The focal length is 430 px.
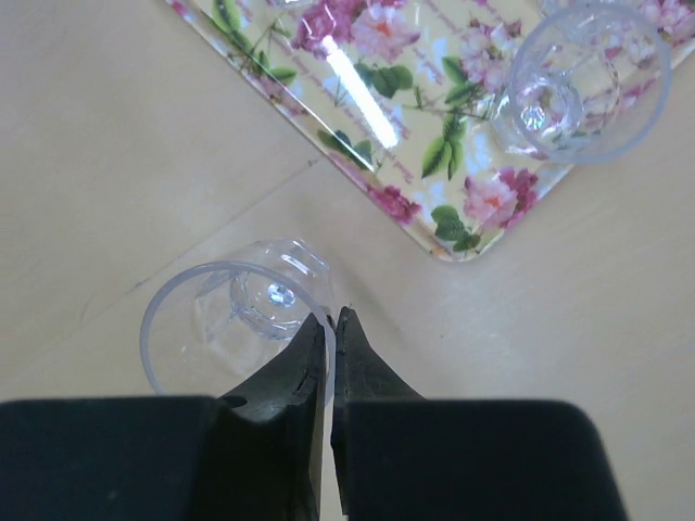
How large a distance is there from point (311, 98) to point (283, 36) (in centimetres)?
3.9

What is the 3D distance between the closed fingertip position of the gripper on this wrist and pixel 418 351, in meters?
0.137

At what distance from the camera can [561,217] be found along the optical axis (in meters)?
0.254

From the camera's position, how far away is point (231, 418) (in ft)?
0.126

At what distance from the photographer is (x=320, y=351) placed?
0.343 ft

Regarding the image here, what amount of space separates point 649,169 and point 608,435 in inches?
6.47

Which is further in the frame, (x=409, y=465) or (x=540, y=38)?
(x=540, y=38)

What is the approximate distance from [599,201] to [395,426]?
266 millimetres

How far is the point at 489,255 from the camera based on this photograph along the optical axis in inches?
10.26

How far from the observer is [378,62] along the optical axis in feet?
0.816

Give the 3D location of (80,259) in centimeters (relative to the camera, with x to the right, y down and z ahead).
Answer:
(-18.1, -0.2, 28.6)

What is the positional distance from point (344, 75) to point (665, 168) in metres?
0.193

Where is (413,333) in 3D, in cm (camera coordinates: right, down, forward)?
(4.0, 4.4, 27.1)

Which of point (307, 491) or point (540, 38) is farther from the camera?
point (540, 38)

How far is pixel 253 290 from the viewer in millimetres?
274

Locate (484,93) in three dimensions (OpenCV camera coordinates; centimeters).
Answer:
(7.8, -9.8, 24.5)

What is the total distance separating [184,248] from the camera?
10.96 inches

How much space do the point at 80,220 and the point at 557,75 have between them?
309 millimetres

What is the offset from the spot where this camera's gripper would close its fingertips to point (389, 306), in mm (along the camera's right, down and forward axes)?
(30, 8, 121)

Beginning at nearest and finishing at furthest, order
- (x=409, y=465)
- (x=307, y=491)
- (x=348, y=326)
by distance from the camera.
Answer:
1. (x=409, y=465)
2. (x=307, y=491)
3. (x=348, y=326)

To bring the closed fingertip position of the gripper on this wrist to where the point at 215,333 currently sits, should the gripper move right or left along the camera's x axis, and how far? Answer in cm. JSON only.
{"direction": "left", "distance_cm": 8.1}

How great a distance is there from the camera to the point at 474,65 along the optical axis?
244 millimetres

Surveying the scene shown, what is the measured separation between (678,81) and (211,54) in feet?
0.893

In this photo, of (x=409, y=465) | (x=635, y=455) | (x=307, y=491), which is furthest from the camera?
(x=635, y=455)

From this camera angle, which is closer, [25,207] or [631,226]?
[631,226]

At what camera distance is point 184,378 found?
0.902 feet

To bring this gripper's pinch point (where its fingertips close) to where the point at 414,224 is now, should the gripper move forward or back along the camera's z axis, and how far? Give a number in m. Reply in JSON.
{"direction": "forward", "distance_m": 0.110}
